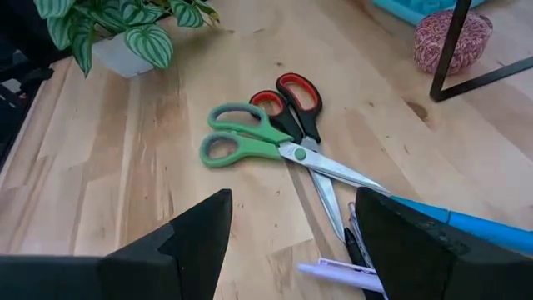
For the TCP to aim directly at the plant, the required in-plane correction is 9.2 inches to the left and 3.6 inches up.
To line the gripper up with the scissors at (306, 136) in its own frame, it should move 1.1 inches to the right and 0.9 inches down.
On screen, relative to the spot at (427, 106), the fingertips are lower.
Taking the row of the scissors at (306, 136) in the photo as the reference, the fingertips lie below it.
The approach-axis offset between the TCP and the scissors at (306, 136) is 6.2 inches.
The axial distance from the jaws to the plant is 10.2 inches.
